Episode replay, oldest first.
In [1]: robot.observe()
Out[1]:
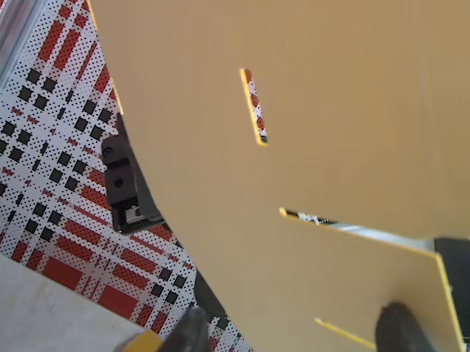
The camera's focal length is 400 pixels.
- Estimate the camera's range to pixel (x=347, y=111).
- 86 mm
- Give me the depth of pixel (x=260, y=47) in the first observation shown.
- 102 mm
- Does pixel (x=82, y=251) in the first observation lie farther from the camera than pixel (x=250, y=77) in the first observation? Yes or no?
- yes
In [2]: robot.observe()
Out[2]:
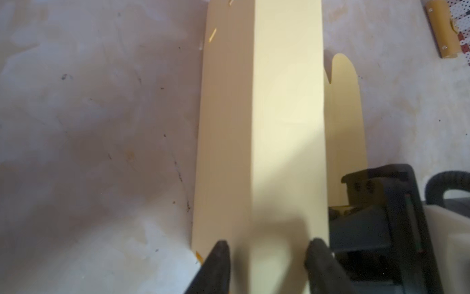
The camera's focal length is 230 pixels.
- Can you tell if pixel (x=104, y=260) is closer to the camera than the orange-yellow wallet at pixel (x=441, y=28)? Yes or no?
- yes
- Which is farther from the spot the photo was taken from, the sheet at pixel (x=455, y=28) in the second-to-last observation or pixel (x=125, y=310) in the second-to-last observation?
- pixel (x=125, y=310) in the second-to-last observation
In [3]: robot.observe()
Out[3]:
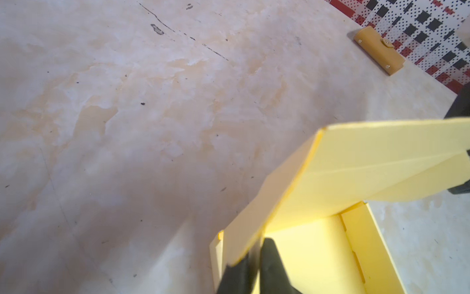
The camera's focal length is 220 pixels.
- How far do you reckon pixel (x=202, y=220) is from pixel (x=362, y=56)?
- 416 mm
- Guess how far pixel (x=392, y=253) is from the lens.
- 248 mm
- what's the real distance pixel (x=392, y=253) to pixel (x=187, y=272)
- 223 mm
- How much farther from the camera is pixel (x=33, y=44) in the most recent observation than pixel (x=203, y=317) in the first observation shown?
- 150 mm
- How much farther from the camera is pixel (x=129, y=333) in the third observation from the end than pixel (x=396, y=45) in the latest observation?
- 235 mm
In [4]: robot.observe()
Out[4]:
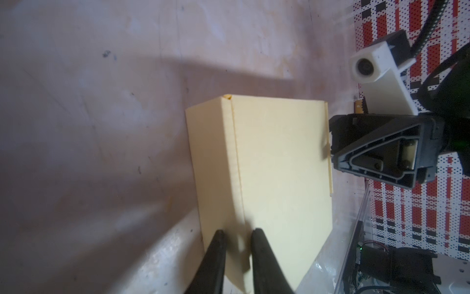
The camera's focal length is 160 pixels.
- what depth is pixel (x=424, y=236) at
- 601 mm
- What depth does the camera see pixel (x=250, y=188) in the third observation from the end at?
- 92 mm
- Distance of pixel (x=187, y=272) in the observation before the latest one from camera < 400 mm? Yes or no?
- yes
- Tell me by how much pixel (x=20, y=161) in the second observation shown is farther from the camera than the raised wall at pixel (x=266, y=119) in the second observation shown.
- 58 mm
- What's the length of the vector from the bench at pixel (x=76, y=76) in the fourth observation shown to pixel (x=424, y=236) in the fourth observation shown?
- 976 mm
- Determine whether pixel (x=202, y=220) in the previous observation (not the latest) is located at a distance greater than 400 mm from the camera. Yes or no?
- no
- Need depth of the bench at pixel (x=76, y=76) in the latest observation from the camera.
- 73 mm
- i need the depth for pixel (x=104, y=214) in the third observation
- 198 mm
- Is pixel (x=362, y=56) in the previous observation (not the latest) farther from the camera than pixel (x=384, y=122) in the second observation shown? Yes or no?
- yes
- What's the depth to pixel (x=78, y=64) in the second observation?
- 169 mm
